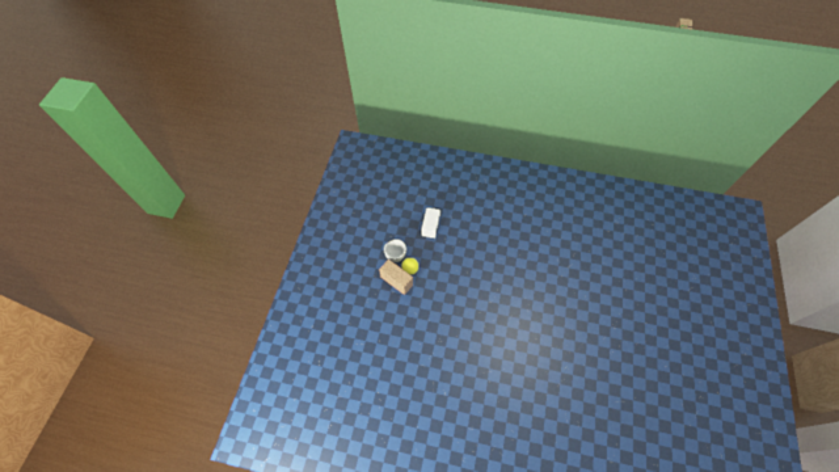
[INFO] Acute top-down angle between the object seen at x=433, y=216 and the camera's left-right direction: 78 degrees
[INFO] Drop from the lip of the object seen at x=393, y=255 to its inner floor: 0.03 metres
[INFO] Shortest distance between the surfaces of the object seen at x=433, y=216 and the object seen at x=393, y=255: 0.06 metres
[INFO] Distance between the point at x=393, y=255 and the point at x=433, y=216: 0.14 metres
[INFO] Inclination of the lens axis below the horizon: 61 degrees
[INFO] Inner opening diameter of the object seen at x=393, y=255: 0.05 metres
